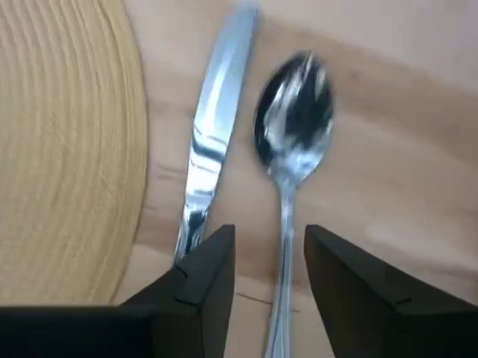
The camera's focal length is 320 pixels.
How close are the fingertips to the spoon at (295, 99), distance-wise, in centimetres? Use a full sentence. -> The straight-line distance between the gripper tips and the spoon at (295, 99) is 7.3 cm.
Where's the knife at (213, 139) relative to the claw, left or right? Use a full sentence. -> From the hand's current position, the knife at (213, 139) is to the left.
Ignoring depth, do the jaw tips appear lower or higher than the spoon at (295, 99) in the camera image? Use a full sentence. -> The jaw tips are lower in the camera image.
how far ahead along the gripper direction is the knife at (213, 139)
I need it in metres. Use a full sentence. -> Along where the gripper points, the separation between its tips and the knife at (213, 139) is 0.053 m.
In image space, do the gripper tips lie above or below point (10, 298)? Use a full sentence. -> In the image, the gripper tips are above point (10, 298).
